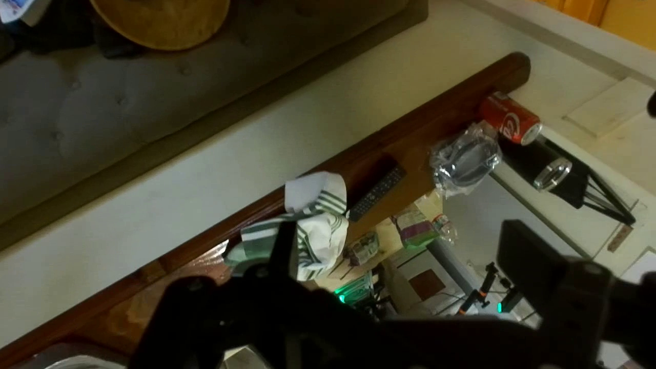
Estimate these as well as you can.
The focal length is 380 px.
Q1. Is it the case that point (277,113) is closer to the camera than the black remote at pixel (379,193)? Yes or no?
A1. no

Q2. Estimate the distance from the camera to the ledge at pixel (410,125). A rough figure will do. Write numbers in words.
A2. seventy-seven centimetres

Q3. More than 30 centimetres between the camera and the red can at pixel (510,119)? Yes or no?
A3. yes

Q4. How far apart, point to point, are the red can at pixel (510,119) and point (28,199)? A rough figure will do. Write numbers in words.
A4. one hundred six centimetres

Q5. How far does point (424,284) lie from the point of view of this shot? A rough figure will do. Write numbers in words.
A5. three hundred three centimetres

